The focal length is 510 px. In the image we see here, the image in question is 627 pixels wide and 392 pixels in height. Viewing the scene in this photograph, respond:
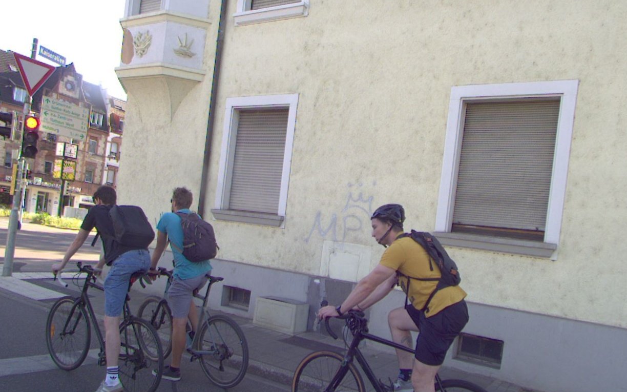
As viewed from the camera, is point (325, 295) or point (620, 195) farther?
point (325, 295)

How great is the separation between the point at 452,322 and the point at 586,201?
11.4ft

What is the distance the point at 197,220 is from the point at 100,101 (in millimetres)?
70930

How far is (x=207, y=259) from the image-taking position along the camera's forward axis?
494cm

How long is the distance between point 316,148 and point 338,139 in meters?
0.39

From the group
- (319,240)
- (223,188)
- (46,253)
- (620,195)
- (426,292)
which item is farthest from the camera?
(46,253)

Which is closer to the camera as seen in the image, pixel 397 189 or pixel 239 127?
pixel 397 189

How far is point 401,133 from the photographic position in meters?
7.26

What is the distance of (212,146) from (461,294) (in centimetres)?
645

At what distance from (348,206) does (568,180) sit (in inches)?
116

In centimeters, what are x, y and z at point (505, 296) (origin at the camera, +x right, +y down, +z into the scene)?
(241, 122, 626)

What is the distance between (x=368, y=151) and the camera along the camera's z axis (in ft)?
24.7

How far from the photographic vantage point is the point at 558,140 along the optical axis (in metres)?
6.19

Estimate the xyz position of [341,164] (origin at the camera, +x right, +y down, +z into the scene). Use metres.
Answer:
(0.43, -0.46, 7.71)

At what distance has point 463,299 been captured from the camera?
3.52 metres

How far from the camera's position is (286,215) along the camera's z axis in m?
8.13

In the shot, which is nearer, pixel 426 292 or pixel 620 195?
pixel 426 292

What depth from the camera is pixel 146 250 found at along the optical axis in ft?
14.5

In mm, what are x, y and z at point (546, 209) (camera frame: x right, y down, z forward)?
(2901, 168, 6295)

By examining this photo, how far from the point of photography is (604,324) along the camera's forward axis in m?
5.69

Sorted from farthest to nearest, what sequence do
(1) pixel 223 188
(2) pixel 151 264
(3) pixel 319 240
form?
1. (1) pixel 223 188
2. (3) pixel 319 240
3. (2) pixel 151 264

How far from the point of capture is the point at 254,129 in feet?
29.2

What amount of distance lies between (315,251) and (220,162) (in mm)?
2510
